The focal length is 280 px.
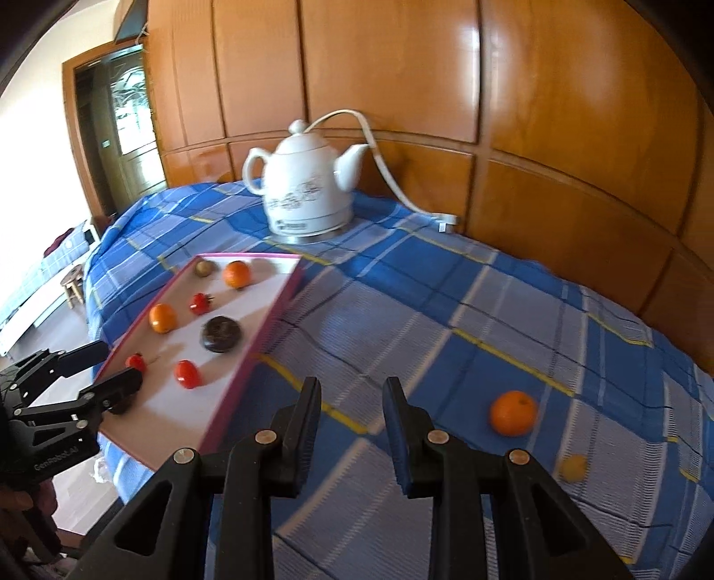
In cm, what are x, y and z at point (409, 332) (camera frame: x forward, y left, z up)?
(29.2, -6.3, -2.2)

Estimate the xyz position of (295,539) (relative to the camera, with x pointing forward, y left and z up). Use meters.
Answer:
(0.144, 0.040, -0.164)

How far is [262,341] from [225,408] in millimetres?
83

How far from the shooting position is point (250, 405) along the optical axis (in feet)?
0.75

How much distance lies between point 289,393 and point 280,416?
0.15 metres

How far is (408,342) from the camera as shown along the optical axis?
282 mm

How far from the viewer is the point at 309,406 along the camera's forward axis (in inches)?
3.83

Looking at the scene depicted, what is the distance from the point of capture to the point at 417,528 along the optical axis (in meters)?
0.15

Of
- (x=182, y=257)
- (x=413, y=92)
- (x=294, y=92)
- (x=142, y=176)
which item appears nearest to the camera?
(x=413, y=92)

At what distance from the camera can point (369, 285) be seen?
34.5cm

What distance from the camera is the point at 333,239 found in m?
0.44

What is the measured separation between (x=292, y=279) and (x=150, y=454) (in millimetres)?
258

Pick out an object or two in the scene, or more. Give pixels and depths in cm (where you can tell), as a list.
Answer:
- small yellow fruit [574, 469]
- tabletop [402, 286]: 34.5 cm

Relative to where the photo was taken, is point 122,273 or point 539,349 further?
point 122,273

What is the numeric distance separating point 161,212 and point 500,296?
922mm

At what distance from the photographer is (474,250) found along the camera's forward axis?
0.41 m

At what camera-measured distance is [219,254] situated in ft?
1.24

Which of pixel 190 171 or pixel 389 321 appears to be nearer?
pixel 389 321
